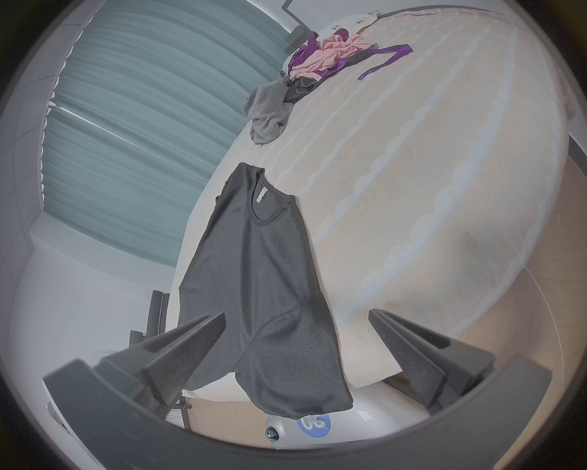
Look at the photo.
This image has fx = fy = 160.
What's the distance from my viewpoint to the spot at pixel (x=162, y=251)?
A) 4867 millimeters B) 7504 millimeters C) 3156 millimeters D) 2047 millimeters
D
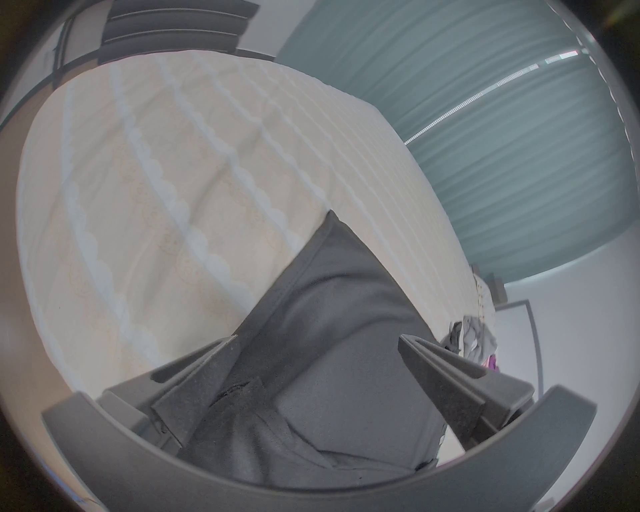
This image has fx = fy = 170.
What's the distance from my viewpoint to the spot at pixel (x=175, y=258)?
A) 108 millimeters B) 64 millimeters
A
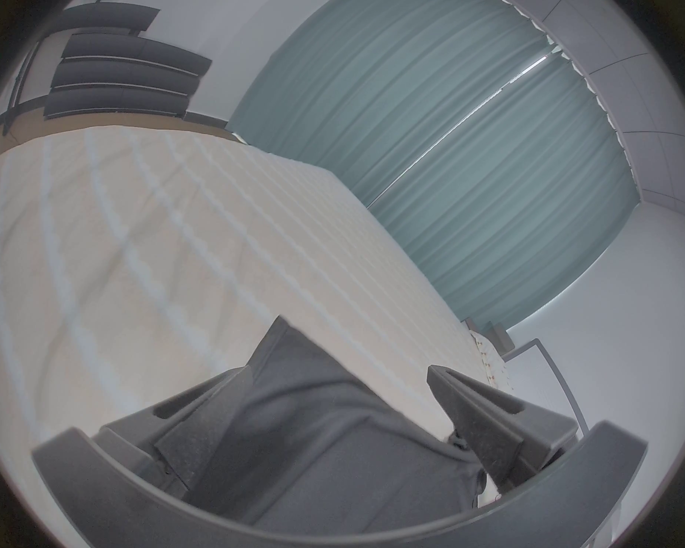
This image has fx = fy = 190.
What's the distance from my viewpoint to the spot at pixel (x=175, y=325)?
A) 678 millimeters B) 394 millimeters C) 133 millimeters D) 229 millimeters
C
